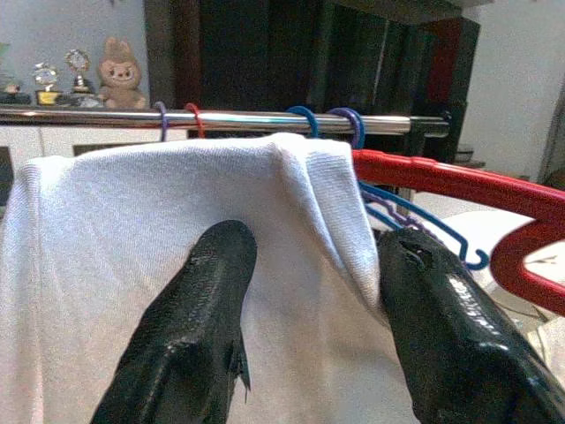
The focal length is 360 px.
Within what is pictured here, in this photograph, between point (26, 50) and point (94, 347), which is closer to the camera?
point (94, 347)

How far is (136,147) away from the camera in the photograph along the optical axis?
105mm

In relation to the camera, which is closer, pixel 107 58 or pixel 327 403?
pixel 327 403

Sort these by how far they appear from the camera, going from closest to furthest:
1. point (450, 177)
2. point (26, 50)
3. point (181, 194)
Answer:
point (450, 177) → point (181, 194) → point (26, 50)

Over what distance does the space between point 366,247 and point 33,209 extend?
0.095 meters

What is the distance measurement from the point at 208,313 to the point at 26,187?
0.255ft

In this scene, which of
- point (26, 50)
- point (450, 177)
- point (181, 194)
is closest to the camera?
point (450, 177)

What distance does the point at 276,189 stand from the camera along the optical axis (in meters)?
0.093

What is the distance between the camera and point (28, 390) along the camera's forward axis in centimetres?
10.8

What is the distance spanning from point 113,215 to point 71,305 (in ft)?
0.105

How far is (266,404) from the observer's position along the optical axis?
0.107 meters

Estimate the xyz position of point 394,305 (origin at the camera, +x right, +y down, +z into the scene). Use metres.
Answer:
(0.024, 0.021, 0.081)

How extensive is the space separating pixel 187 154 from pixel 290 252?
40 millimetres

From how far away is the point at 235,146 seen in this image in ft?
0.312

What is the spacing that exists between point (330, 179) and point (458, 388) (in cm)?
4.8

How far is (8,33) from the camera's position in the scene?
89.6 centimetres

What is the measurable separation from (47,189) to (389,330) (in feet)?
0.349

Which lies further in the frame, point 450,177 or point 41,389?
point 41,389

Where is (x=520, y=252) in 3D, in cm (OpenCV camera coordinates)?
(5.1, 0.8, 7.8)

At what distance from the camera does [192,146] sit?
100 millimetres

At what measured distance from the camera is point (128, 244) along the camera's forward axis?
0.110 meters

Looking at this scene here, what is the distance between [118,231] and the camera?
0.361 feet

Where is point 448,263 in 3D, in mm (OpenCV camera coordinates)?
(34, 11, 75)
